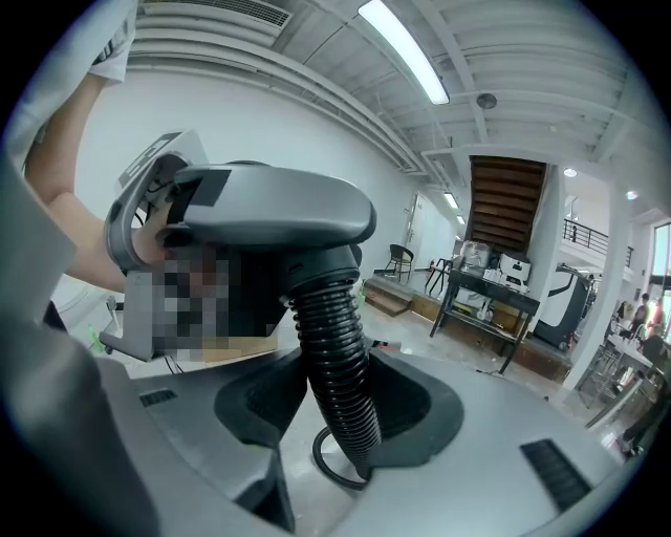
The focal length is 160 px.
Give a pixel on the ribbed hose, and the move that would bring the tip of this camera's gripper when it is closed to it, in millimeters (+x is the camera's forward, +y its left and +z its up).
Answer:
(337, 346), offset (-23, -7, 11)

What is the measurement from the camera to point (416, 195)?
11.367 ft

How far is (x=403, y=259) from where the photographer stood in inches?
120.43

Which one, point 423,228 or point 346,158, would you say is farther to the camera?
point 423,228

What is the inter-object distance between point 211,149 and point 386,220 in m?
2.97

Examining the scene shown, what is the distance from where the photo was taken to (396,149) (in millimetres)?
2178

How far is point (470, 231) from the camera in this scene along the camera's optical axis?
9.946ft

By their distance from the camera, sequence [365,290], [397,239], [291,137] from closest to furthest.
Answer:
[291,137]
[365,290]
[397,239]

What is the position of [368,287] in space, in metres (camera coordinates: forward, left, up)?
(2.800, -0.549, -0.313)

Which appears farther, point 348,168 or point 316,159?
point 348,168

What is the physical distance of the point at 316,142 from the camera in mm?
1726

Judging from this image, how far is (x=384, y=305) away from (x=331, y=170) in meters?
2.09

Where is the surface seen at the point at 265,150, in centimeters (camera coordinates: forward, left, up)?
(141.8, 79.8, 132.9)

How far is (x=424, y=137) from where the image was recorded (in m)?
1.99

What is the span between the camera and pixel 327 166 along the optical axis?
76.15 inches

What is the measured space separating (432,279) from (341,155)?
2960mm

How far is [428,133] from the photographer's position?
1858 mm

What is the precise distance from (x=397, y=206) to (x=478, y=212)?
5.884 feet
